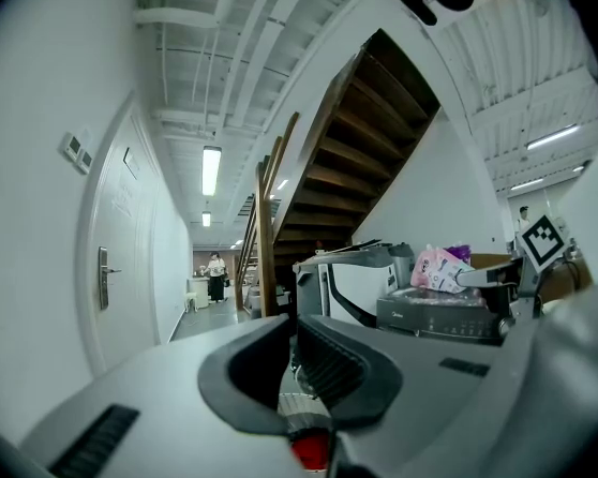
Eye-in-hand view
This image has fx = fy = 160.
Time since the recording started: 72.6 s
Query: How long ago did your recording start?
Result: The recording started 72.6 seconds ago.
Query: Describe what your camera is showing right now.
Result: A wide-angle view past dark gripper fingers shows a white door on the left, a hallway with a person in the background, a dark wooden staircase, and assorted boxes and equipment on the right.
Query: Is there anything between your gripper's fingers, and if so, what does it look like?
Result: There is something white and red at the gripper's fingers, but it's unclear whether it's being held.
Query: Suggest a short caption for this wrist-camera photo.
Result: Hallway and wooden stairs in an indoor workspace
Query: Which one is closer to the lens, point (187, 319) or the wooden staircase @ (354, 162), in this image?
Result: the wooden staircase @ (354, 162)
